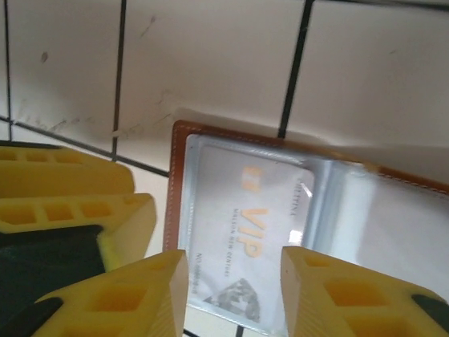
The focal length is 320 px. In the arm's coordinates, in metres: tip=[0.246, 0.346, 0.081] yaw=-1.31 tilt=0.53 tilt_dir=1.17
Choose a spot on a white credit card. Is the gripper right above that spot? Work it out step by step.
White credit card: pixel (251, 200)
Going straight down, the gripper lands at: (283, 207)
Error right in the image: about -0.015 m
Error up in the image: about 0.002 m
Image right, in the arm's axes = (cos(yaw), sin(yaw)) = (cos(-1.31), sin(-1.31)) = (0.258, -0.966)
Image up, in the arm's axes = (-sin(yaw), cos(yaw)) = (0.966, 0.258)
Move = error right * image right + error up * image up = -0.015 * (0.258, -0.966) + 0.002 * (0.966, 0.258) = (-0.002, 0.015) m
Goal = tip + move = (0.246, 0.346) + (-0.002, 0.015) = (0.244, 0.361) m
Distance to move = sqrt((-0.002)^2 + 0.015^2) = 0.015 m
Lined up (within 0.02 m)? 0.015 < 0.02, so yes
